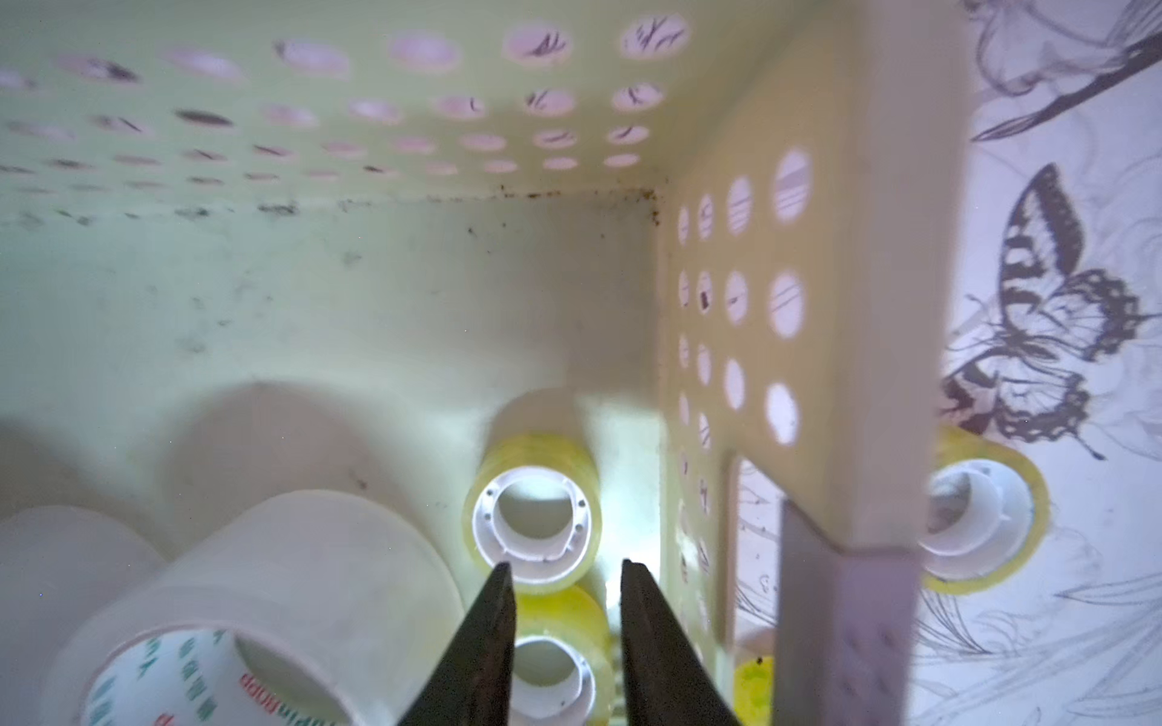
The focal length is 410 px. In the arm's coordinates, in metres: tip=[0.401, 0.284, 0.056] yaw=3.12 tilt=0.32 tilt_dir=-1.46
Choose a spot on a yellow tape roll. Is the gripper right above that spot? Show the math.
Yellow tape roll: pixel (542, 460)
Where the gripper would land: (576, 518)
Gap right in the image ≈ -0.010 m
Gap up in the image ≈ 0.018 m
Image right, in the arm's axes = (cos(yaw), sin(yaw)) = (cos(3.12), sin(3.12)) = (-1.000, 0.022)
Image up, in the arm's axes = (-sin(yaw), cos(yaw)) = (-0.022, -1.000)
Move = gap right × image right + gap up × image up = -0.010 × (-1.000, 0.022) + 0.018 × (-0.022, -1.000) = (0.010, -0.018) m
Goal = tip + move = (0.401, 0.284) + (0.010, -0.018) = (0.411, 0.266) m
Length of the move = √(0.010² + (-0.018)²) = 0.021 m
Lined up (within 0.02 m)? 0.021 ≥ 0.02, so no
